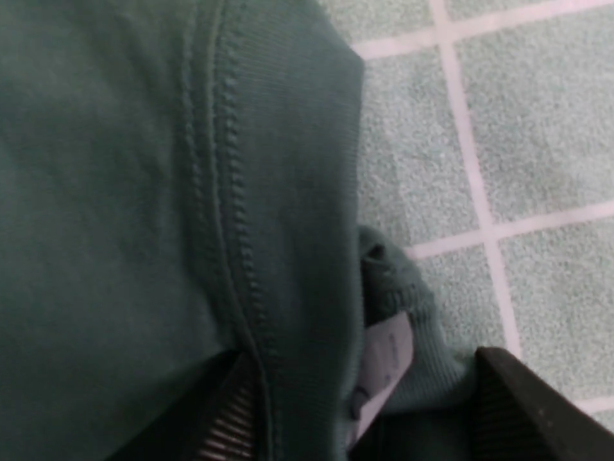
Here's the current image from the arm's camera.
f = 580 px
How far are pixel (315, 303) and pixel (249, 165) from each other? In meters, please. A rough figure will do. about 0.03m
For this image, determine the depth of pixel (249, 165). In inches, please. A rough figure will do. about 4in
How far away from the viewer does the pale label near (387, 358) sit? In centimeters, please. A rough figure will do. about 10cm
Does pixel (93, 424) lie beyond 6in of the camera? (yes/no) no
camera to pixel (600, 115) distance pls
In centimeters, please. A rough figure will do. about 11cm
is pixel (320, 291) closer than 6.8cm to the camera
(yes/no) no
